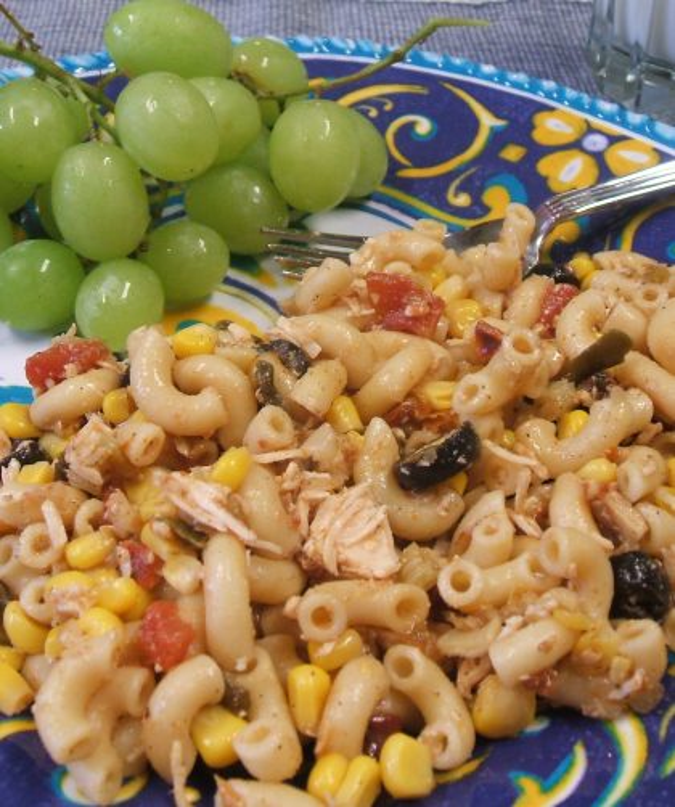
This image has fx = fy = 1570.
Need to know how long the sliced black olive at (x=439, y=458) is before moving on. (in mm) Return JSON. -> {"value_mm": 15}
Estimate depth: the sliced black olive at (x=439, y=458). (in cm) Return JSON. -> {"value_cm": 25.7}
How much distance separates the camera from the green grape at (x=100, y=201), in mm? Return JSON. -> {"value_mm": 296}
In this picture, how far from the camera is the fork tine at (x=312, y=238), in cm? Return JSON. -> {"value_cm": 33.0}
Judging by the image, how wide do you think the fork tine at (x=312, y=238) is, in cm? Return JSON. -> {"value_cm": 0.3}
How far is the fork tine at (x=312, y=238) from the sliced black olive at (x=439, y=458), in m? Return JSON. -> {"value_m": 0.087}
